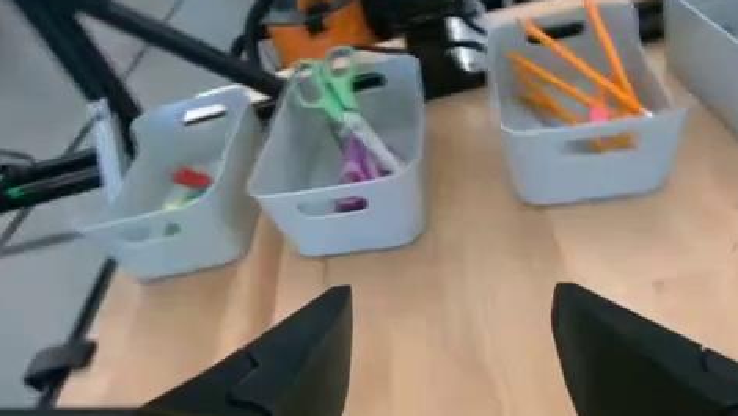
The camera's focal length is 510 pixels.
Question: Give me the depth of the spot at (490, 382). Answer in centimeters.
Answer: 31.9 centimeters

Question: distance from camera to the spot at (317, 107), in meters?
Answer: 0.490 meters

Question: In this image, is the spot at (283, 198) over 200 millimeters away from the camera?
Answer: yes

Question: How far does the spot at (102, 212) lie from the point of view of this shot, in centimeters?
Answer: 49.1 centimeters

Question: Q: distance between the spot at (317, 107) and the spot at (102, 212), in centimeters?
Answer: 22.4 centimeters

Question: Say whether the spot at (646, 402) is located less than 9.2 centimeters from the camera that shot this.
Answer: yes

